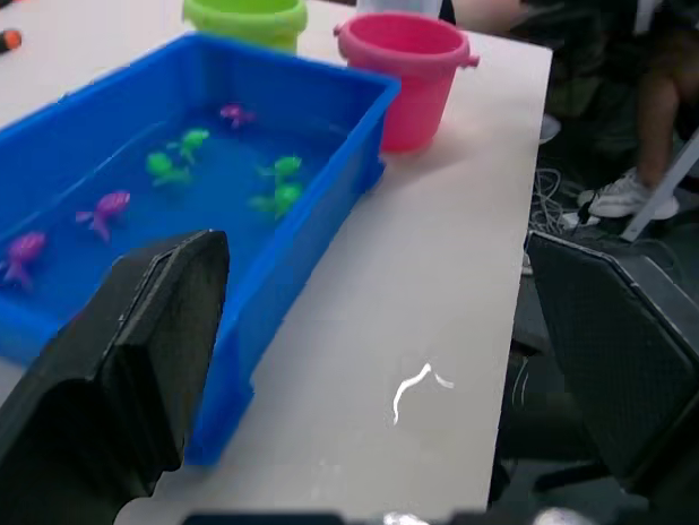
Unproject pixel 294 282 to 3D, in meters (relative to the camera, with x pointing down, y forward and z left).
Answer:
(0.012, 0.258, 0.032)

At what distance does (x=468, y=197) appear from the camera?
0.370 m

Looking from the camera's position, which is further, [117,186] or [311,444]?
[117,186]

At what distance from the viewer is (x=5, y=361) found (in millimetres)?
218

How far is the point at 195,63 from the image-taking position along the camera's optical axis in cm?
36.5

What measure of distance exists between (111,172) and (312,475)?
0.247 m

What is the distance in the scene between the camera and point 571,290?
81mm

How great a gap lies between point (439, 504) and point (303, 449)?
6.6 cm

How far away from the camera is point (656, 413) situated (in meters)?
0.061

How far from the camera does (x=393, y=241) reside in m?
0.320

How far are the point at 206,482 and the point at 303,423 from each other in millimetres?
50

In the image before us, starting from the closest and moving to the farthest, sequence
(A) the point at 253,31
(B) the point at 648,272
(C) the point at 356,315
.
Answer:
1. (B) the point at 648,272
2. (C) the point at 356,315
3. (A) the point at 253,31

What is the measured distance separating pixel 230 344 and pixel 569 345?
131mm

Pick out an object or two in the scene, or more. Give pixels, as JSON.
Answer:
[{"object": "floor", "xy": [574, 164]}]

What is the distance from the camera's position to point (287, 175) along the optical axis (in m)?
0.340

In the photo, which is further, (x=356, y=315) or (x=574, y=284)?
(x=356, y=315)

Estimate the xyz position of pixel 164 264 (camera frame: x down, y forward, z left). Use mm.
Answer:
(0, 70, 29)

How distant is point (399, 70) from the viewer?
0.348 meters
